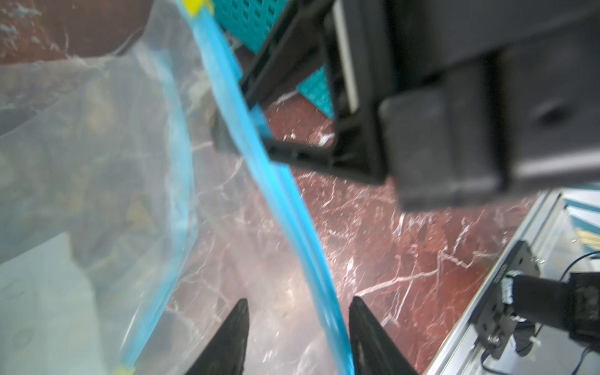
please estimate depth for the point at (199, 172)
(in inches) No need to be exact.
About 8 in.
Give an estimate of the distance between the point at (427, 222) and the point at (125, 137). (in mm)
About 365 mm.
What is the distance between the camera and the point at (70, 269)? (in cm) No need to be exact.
About 15 cm.
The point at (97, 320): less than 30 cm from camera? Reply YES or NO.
YES.
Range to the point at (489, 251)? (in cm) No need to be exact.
About 35 cm.
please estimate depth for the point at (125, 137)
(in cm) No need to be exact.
About 18 cm.
